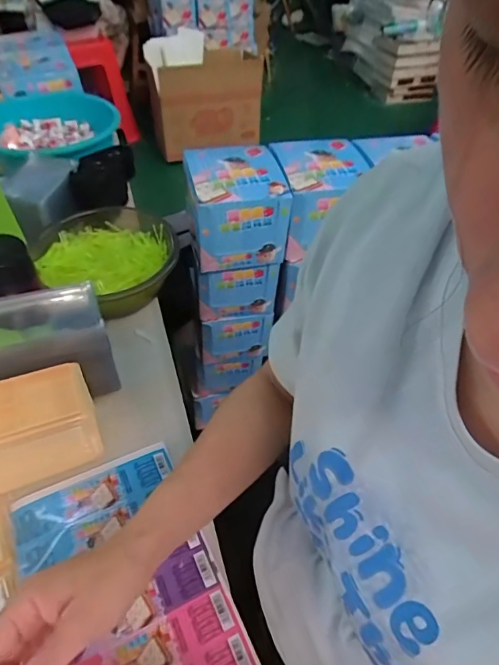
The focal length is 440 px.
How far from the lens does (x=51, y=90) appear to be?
3.623ft

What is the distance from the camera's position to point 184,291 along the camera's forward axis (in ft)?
3.68

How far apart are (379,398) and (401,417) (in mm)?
16

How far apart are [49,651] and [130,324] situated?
1.485 feet

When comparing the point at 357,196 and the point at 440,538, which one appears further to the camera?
the point at 357,196

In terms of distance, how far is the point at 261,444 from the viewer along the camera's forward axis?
429mm

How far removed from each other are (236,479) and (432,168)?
0.980 feet

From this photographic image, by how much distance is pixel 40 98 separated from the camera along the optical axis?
110.2 cm

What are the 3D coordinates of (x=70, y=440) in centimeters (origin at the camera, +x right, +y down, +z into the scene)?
(-19.0, 11.4, 46.5)

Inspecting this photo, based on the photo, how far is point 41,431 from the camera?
0.45 metres

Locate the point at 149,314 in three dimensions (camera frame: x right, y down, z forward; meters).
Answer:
(-0.156, -0.028, 0.689)

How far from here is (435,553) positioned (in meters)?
0.24

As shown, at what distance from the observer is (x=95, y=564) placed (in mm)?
310

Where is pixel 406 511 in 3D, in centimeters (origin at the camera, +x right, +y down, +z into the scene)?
(9.2, 10.5, 25.8)

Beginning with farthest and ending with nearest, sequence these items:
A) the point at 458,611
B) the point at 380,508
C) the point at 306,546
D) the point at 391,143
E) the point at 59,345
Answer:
1. the point at 391,143
2. the point at 59,345
3. the point at 306,546
4. the point at 380,508
5. the point at 458,611

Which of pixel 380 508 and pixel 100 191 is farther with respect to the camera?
pixel 100 191

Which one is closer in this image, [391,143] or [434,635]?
[434,635]

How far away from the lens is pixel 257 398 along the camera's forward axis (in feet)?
1.43

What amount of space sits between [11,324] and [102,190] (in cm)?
42.8

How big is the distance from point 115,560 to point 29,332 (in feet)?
1.11

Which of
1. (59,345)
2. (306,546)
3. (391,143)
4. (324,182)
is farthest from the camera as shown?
(391,143)

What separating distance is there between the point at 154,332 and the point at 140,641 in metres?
0.39

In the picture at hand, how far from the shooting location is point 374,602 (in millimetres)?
260
